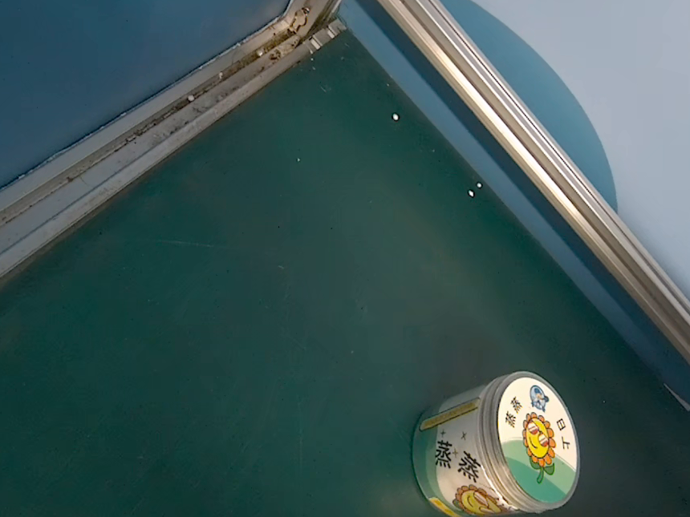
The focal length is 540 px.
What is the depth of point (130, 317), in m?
0.312
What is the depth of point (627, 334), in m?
0.618
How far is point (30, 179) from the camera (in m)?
0.349
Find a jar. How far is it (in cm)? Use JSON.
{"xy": [499, 446], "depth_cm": 32.7}
